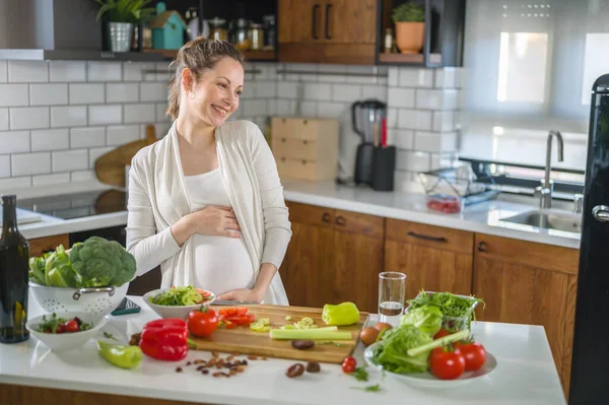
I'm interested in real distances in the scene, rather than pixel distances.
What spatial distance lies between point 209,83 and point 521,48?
2190mm

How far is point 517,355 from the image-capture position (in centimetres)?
199

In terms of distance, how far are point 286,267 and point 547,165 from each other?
153 centimetres

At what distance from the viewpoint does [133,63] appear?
441 centimetres

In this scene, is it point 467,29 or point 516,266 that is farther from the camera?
point 467,29

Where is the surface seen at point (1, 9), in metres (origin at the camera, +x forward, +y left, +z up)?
(3.70, 1.42, 0.91)

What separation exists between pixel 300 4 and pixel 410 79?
0.79 m

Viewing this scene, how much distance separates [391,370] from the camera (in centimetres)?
178

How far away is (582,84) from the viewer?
12.9 feet

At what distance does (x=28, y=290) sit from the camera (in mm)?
2162

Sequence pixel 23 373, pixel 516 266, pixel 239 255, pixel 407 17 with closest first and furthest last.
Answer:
1. pixel 23 373
2. pixel 239 255
3. pixel 516 266
4. pixel 407 17

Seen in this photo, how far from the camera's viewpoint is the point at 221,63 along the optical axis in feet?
8.45

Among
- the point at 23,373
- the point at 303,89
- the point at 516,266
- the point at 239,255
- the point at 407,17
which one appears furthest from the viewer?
the point at 303,89

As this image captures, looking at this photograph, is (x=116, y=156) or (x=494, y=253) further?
(x=116, y=156)

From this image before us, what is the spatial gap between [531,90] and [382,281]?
94.4 inches

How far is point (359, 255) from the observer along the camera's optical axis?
4133 millimetres

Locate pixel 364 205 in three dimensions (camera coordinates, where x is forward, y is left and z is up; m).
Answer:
(4.05, -0.31, -0.02)

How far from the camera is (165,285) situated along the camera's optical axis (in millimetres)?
2744

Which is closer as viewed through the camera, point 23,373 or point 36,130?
point 23,373

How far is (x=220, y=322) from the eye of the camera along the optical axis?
7.00ft

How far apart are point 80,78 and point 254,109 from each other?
1.26 meters

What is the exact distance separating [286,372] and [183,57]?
4.12ft

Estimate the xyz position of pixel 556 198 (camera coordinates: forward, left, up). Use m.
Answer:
(4.07, -1.30, 0.02)
